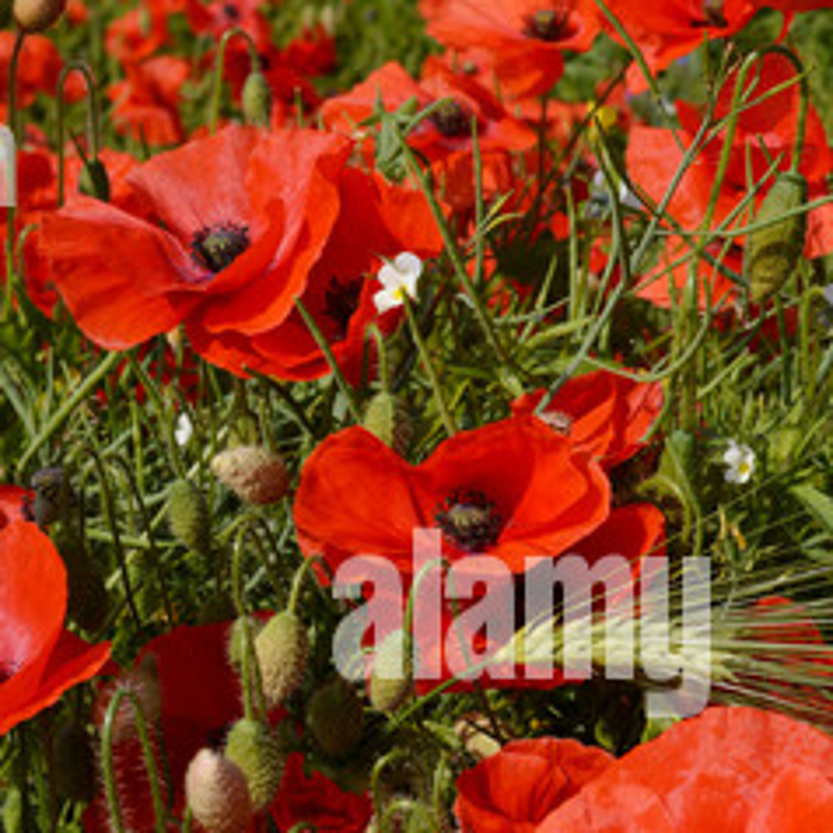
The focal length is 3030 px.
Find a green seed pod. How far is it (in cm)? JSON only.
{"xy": [775, 239], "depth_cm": 66.4}
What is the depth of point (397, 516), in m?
0.60
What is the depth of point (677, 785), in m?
0.56
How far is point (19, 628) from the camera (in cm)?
57.7
